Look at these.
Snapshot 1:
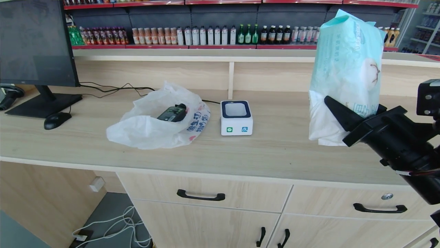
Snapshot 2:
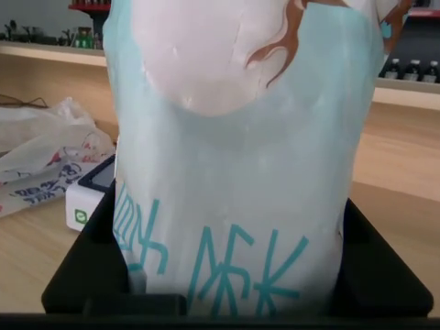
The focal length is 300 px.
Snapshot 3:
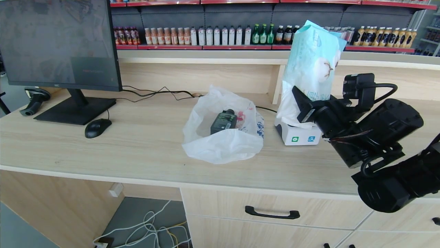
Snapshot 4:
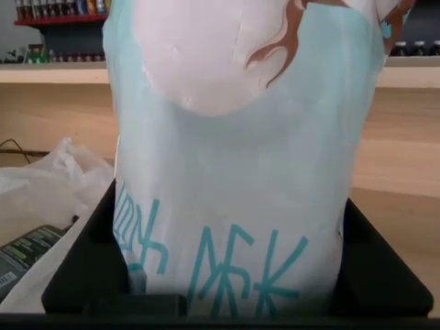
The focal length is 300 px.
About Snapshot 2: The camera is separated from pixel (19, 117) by fifty-two centimetres.
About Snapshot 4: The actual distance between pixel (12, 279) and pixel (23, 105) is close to forty-six centimetres.
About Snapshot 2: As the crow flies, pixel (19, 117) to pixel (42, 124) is four centimetres.
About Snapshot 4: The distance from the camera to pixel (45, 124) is fifty-nine centimetres.
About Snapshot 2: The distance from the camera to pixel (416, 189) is fifty-three centimetres.
